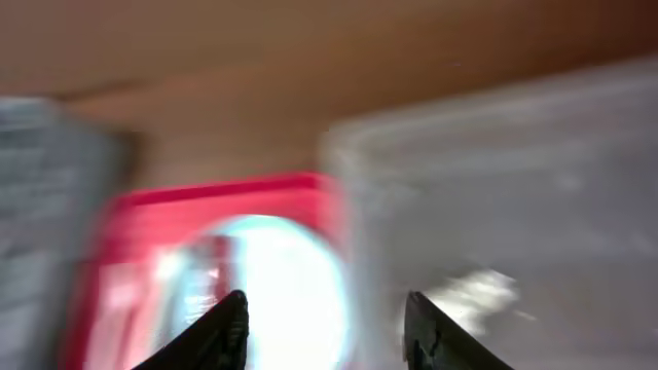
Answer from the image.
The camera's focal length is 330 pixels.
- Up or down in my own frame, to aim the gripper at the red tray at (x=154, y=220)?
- down
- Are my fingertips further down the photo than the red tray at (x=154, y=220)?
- yes
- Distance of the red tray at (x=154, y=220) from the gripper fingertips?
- 13.5 in
